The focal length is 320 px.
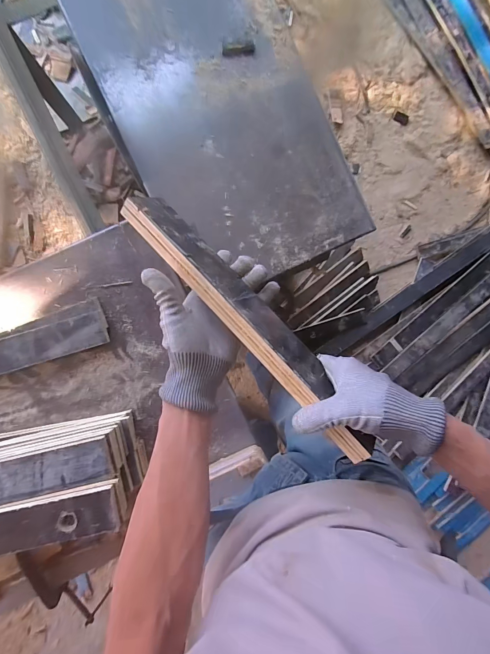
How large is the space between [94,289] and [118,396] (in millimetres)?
217

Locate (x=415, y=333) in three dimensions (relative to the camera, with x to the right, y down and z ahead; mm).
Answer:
(729, 28, 1353)

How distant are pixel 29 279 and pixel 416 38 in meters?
1.664

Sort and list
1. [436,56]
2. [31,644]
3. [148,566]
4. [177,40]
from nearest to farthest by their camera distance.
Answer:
[148,566], [177,40], [436,56], [31,644]

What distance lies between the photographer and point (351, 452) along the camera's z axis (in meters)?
0.340

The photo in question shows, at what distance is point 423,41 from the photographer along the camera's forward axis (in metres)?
1.248

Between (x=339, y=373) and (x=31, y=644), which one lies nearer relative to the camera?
(x=339, y=373)

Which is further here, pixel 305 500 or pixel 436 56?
pixel 436 56

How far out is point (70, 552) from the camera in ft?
1.880

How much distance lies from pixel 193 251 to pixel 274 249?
288 millimetres

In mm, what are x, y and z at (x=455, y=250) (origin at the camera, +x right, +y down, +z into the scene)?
(905, -330, 1363)

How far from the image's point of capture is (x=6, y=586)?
0.592 m

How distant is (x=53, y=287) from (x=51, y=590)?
554 millimetres

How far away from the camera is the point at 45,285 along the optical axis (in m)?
0.615

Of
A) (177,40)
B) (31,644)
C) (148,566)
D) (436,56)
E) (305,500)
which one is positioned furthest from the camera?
(31,644)

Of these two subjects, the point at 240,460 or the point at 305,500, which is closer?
the point at 305,500

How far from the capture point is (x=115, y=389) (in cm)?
63.2

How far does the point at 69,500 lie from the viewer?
18.07 inches

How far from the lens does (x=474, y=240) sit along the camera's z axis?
4.439 ft

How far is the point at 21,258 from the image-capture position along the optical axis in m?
0.672

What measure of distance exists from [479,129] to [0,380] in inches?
72.97

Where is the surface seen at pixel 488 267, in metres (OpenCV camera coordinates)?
(1.029, -0.252, 1.334)

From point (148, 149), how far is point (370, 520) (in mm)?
698
